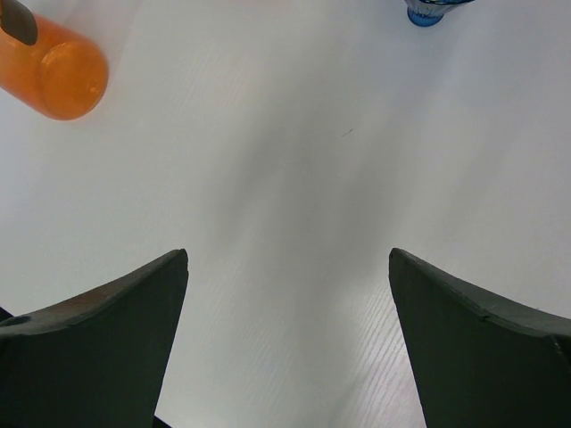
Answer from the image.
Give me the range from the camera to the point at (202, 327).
12.5 inches

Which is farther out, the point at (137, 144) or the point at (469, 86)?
The point at (137, 144)

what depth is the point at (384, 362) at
11.3 inches

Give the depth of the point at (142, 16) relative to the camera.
13.7 inches

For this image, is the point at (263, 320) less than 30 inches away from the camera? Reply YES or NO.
YES

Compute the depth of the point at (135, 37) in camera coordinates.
13.7 inches

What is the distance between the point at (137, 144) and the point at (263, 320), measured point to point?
8.2 inches

